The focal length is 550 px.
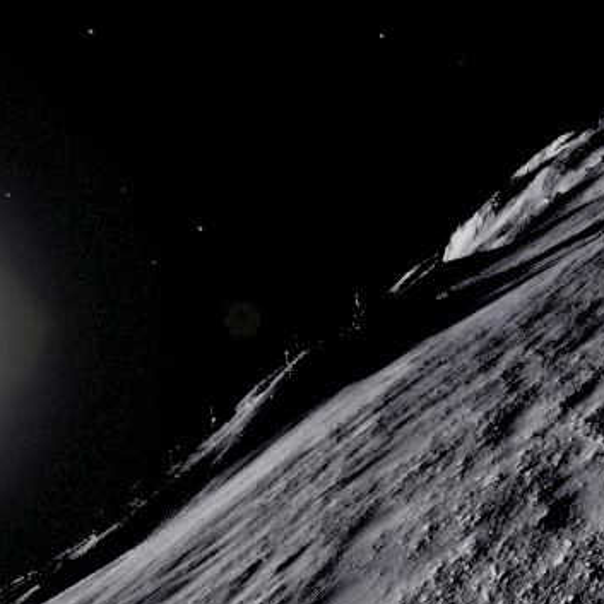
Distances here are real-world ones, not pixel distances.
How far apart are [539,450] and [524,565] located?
1.80m

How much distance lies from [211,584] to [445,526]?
16.9ft

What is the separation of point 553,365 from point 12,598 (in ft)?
120

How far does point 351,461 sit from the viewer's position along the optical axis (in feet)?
33.7

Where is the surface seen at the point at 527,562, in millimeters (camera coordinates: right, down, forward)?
(1570, 1806, 3602)

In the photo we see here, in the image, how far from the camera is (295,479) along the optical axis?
12.6 meters

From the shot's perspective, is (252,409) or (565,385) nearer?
(565,385)

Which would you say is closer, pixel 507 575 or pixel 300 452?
pixel 507 575

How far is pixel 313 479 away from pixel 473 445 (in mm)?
5216

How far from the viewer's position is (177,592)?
9831 mm

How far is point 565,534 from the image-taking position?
3.61 m

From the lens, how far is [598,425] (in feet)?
15.9

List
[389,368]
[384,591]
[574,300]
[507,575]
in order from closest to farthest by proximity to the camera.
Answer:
[507,575], [384,591], [574,300], [389,368]

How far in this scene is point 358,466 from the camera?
9.52 m

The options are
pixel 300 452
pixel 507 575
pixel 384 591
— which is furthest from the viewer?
pixel 300 452

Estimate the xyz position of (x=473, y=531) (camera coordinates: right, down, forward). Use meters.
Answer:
(1.48, 1.98, 4.53)

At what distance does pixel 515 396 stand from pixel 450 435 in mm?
1072

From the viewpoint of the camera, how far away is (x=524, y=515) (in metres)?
4.20

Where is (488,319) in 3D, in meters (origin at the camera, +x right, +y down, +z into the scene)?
(5.90, 0.59, 16.62)

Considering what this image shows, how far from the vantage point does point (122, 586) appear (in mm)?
14561

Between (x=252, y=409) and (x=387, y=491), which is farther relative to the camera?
(x=252, y=409)

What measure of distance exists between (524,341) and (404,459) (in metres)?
4.01

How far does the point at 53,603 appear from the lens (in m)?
21.2
